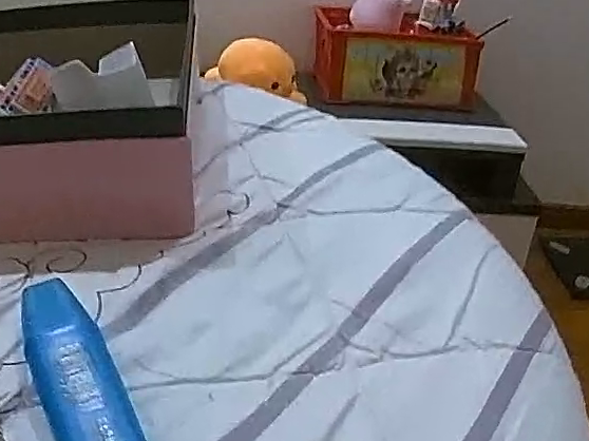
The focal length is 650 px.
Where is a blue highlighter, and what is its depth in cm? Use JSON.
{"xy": [94, 422], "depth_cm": 17.7}
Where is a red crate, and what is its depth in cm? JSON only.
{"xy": [358, 64], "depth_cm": 117.3}
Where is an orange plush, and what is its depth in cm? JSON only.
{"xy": [258, 64], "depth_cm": 110.6}
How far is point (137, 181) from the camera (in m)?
0.261
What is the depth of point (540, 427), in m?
0.183
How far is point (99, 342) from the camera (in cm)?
20.5
